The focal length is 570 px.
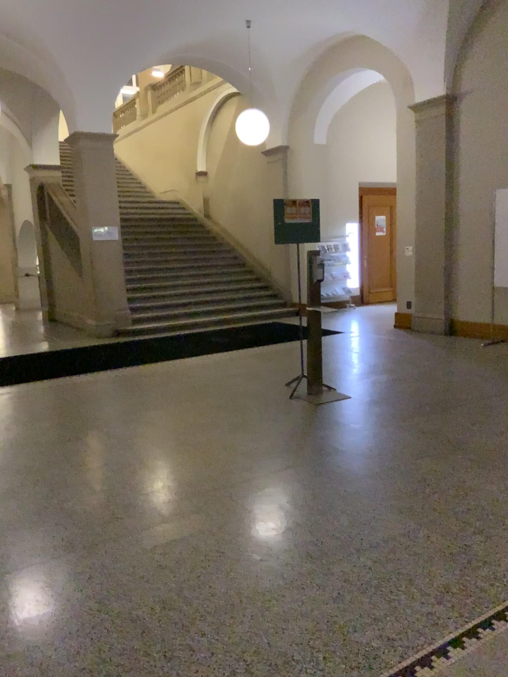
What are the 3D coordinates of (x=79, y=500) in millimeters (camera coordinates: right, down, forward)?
(-986, 960, 3221)

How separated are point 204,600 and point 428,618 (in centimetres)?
85

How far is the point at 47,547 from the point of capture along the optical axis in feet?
8.89

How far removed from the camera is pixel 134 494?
3.26 metres

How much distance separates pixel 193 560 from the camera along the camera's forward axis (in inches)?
99.5

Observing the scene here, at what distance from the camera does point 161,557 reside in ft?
8.41

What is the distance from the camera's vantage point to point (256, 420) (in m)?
4.55

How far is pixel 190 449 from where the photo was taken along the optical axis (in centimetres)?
396

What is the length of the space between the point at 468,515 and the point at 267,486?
1096mm

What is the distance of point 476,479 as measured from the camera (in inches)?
127

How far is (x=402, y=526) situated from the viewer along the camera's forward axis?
2.76 meters

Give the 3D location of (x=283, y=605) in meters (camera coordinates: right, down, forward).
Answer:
(0.12, 1.06, 2.19)

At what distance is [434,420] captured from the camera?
4.33m

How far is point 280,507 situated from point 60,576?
114 cm

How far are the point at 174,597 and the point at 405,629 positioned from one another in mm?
890

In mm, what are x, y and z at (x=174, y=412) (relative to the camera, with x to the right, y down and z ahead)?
(-674, 703, 4883)
